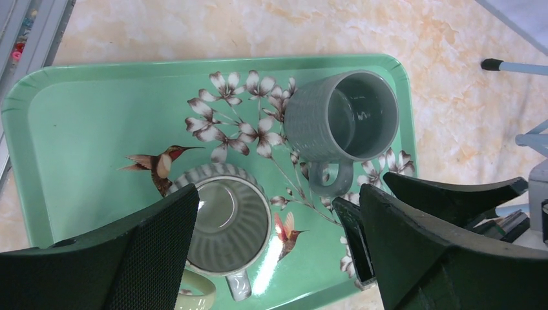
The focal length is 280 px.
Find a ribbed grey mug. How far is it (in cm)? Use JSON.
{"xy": [341, 123], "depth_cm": 36.1}
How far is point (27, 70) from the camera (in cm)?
24.7
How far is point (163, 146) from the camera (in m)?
0.286
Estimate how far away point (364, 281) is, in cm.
24.0
